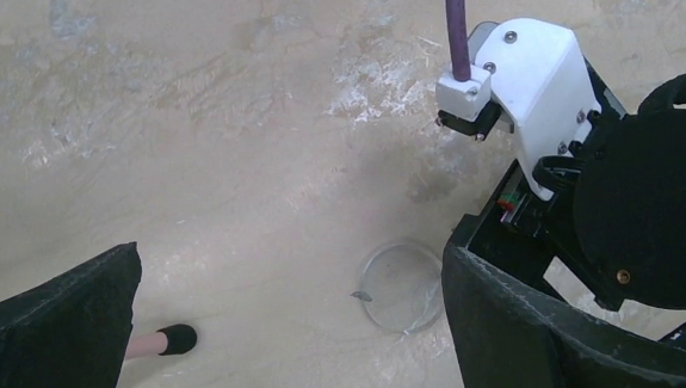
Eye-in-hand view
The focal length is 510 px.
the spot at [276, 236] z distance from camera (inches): 14.5
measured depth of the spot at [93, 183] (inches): 14.0
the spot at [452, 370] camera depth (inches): 14.8
